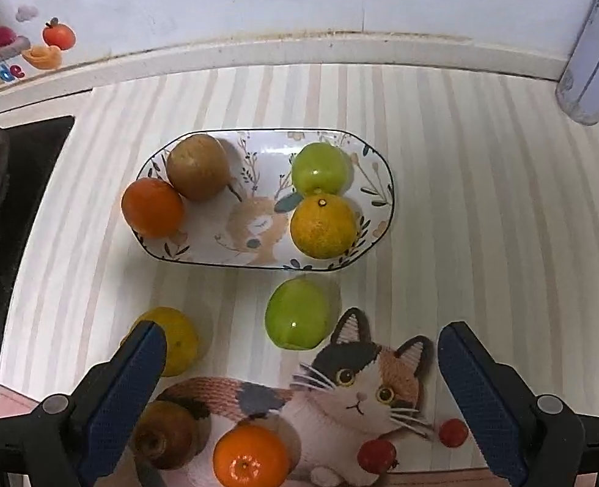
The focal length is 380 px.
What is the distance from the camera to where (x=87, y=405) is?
0.071 meters

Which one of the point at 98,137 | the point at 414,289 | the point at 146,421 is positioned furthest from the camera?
the point at 98,137

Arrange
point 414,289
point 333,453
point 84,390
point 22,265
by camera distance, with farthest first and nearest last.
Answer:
point 22,265 > point 414,289 > point 333,453 > point 84,390

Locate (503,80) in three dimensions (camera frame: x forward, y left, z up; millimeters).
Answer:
(438, -287, 224)

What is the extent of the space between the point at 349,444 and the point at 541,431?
10.74 inches

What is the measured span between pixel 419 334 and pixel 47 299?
420 millimetres

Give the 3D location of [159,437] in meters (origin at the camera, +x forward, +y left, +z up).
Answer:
(0.265, 0.113, -0.159)

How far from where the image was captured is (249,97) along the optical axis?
46.5 cm

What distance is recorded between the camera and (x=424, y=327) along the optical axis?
333mm

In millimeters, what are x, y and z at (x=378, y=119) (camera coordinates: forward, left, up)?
(429, -95, 147)

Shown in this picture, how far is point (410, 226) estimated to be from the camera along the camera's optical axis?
0.372 m

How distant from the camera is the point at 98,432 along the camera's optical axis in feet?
0.224

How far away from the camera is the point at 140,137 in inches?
18.16

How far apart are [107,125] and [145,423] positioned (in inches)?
16.19

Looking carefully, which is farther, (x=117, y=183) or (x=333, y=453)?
(x=117, y=183)

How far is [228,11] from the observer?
1.360 ft

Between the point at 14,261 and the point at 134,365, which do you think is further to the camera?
the point at 14,261

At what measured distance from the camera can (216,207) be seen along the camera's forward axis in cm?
39.7

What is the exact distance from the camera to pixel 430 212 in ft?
1.232

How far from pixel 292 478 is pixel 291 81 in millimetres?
460

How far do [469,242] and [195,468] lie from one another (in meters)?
0.348

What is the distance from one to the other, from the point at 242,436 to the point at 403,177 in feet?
0.993

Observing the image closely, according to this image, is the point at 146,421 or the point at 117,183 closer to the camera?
the point at 146,421
